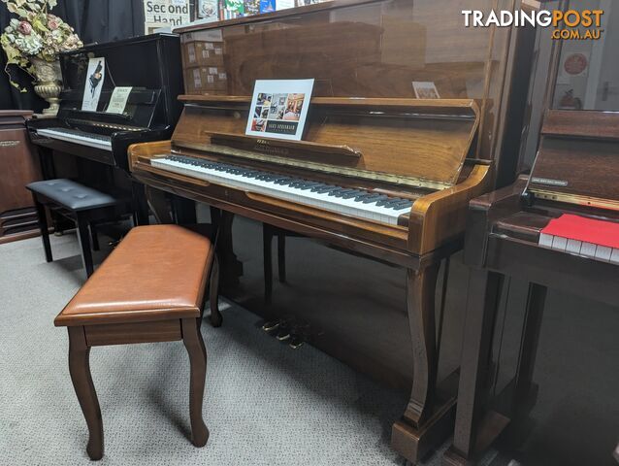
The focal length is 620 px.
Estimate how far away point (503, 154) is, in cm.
213.0
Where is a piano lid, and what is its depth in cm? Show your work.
Location: (346, 136)
Opposite edges: (175, 130), (472, 142)
Apparent size = sqrt((472 - 175)^2 + (142 - 130)^2) = 297 px
True size ≈ 113.8 cm
Distance = focal length * true size / apparent size = 620 * 113.8 / 297 = 237.6 cm
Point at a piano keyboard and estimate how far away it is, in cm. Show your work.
Location: (290, 188)
Opposite edges: (152, 159), (408, 212)
Apparent size = sqrt((408 - 152)^2 + (212 - 159)^2) = 261 px
True size ≈ 97.0 cm
Distance = focal length * true size / apparent size = 620 * 97.0 / 261 = 230.4 cm
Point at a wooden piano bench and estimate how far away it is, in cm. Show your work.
Location: (144, 311)
Opposite edges: (87, 452), (182, 227)
Apparent size = sqrt((182 - 87)^2 + (452 - 227)^2) = 244 px
True size ≈ 89.5 cm
Distance = focal length * true size / apparent size = 620 * 89.5 / 244 = 227.4 cm
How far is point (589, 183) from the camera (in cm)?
184.7
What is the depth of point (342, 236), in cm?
210.3
